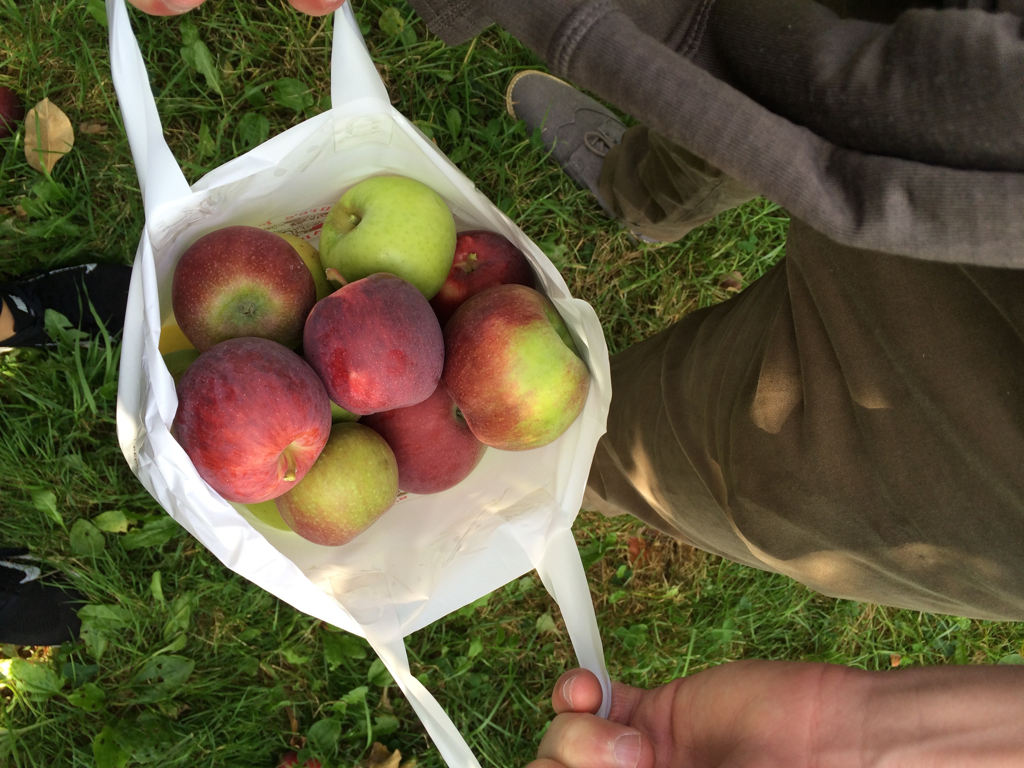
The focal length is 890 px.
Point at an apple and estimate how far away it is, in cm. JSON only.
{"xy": [252, 418], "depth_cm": 42.3}
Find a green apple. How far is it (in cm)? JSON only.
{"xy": [390, 233], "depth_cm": 47.6}
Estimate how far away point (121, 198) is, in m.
0.66
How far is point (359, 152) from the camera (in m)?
0.51
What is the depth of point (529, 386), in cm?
46.8
